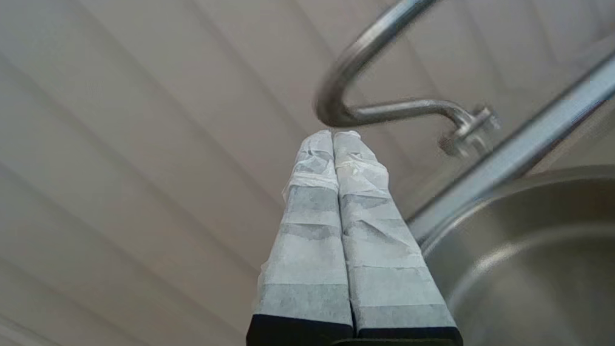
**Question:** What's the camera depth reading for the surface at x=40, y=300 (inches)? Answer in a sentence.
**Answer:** The surface at x=40, y=300 sits about 15.8 in away.

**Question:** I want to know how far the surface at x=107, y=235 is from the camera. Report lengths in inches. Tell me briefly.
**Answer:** 15.8 in from the camera.

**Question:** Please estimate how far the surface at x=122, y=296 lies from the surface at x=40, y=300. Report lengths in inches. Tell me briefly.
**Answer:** Roughly 3.1 in in a straight line.

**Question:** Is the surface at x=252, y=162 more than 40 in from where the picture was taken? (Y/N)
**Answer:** N.

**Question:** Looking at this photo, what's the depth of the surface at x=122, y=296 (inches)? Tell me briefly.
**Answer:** About 17.0 in.

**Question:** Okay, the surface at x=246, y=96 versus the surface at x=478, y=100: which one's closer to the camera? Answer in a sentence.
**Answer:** The surface at x=246, y=96 is closer.

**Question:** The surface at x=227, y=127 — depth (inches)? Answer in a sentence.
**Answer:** That's 15.8 in.

